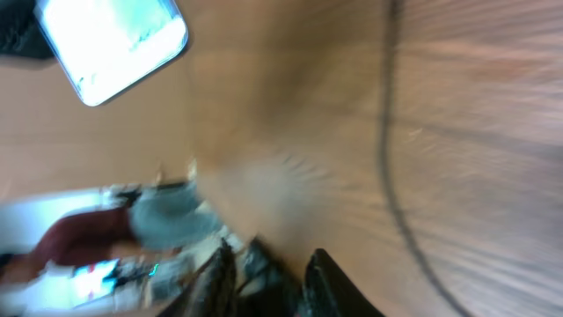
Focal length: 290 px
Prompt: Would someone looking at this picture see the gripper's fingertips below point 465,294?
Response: no

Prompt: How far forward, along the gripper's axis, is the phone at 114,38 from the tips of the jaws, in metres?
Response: 0.100m

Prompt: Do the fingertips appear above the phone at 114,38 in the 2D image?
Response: no

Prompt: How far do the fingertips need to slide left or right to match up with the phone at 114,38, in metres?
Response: 0.093m left

